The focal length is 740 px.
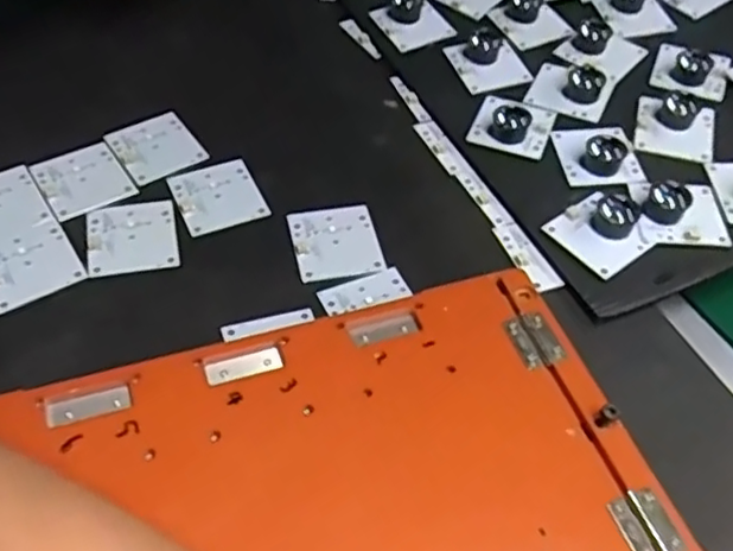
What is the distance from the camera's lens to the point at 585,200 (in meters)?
0.41

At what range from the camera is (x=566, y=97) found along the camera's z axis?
457 millimetres

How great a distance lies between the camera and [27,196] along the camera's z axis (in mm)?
395

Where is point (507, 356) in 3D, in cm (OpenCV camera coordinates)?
(5.8, 3.3, 30.4)

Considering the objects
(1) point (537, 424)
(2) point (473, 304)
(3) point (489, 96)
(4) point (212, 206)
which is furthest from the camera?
(3) point (489, 96)

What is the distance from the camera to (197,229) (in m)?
0.39

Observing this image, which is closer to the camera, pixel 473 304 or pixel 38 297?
pixel 473 304

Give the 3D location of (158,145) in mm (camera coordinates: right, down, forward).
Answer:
(-119, -74, 425)

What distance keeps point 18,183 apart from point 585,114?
32.8 centimetres

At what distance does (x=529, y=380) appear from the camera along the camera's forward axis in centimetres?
29.8

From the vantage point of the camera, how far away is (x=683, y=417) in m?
0.34

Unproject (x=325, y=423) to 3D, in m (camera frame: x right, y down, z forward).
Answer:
(-0.016, 0.056, 0.283)

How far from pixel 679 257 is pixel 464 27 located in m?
0.22

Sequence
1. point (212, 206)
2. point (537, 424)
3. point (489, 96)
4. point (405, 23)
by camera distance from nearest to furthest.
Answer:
point (537, 424)
point (212, 206)
point (489, 96)
point (405, 23)

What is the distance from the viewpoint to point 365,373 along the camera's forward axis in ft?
0.97

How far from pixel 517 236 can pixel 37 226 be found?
9.88 inches

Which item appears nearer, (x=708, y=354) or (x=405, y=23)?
(x=708, y=354)

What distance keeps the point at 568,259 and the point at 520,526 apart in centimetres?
16.7

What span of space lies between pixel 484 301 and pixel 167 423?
14.1 cm

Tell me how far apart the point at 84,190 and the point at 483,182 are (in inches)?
8.68

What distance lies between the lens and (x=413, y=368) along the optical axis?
0.979 feet

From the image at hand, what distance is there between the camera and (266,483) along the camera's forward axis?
0.27 meters

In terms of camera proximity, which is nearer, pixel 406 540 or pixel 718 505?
pixel 406 540
